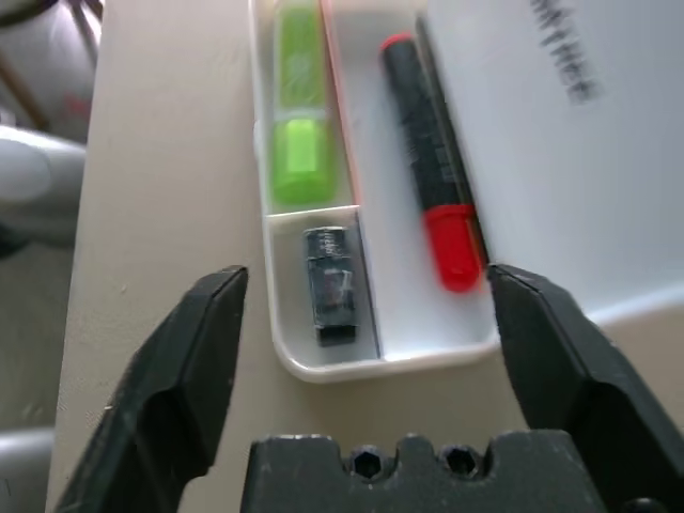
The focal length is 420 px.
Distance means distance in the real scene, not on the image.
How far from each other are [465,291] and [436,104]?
0.084m

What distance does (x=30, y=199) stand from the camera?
32.7 cm

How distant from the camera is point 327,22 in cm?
21.3

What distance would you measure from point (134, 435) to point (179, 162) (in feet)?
0.497

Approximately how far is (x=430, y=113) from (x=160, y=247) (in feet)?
0.422

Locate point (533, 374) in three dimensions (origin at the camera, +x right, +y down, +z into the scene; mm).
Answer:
(45, 26, 93)

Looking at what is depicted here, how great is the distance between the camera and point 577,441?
0.082m

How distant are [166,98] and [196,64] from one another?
0.025 meters

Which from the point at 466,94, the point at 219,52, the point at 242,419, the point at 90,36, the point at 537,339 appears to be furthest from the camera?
the point at 90,36

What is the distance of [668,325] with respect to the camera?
0.163 meters

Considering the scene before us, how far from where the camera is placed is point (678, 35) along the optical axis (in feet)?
0.343

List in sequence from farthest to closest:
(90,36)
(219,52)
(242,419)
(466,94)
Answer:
1. (90,36)
2. (219,52)
3. (466,94)
4. (242,419)

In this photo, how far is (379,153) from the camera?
7.43 inches

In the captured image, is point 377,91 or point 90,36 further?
point 90,36

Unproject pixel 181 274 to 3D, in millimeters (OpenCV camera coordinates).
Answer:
(-63, 7, 174)

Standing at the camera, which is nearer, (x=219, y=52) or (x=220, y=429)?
(x=220, y=429)

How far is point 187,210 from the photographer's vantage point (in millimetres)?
185

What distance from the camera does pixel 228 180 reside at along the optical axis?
0.191 meters

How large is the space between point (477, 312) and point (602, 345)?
0.073m

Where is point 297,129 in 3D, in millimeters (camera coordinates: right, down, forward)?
(-15, -55, 179)

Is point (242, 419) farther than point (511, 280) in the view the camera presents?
Yes

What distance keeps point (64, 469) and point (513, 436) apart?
0.154 meters

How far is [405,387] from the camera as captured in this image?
0.513 feet
